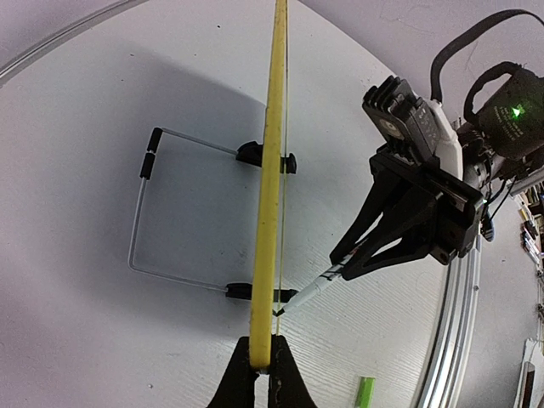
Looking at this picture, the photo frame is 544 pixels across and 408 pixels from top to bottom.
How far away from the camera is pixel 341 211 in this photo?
372 millimetres

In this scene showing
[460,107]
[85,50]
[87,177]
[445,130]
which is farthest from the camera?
[460,107]

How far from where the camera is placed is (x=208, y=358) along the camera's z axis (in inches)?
9.45

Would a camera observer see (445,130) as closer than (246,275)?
Yes

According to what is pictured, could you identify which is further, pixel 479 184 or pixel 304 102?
pixel 304 102

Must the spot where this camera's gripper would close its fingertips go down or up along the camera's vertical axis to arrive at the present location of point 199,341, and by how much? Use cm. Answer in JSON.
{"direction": "down", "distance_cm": 8.1}

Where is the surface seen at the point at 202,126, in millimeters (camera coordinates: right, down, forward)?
(-76, -88, 340)

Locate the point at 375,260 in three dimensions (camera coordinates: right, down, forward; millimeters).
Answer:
(82, 46, 201)

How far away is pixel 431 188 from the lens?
18.1 cm

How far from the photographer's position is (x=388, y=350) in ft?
1.038

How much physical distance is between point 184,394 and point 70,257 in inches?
6.48

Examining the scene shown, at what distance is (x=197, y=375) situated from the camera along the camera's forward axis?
229mm

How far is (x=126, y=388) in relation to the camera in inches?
7.82

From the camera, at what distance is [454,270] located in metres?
0.419

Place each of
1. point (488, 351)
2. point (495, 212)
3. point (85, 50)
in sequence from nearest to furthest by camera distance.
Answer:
point (85, 50)
point (488, 351)
point (495, 212)

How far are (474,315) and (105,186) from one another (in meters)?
0.592

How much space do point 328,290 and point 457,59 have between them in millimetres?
645

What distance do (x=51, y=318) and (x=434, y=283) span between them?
506 millimetres

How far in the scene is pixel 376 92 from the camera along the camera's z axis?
148mm

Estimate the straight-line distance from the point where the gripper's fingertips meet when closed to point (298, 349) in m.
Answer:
0.215

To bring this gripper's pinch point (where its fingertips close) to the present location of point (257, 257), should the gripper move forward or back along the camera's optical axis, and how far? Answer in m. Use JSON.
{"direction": "back", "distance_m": 0.017}

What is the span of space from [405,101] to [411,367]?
1.186 ft

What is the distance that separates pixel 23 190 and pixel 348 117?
1.546ft

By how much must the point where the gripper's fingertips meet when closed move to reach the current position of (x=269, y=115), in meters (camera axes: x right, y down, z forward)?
(0.001, -0.081, 0.003)

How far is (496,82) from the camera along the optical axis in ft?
1.701

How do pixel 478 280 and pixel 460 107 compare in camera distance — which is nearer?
pixel 478 280

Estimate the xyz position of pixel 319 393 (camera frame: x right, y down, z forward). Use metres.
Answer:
(0.059, 0.211, 0.263)
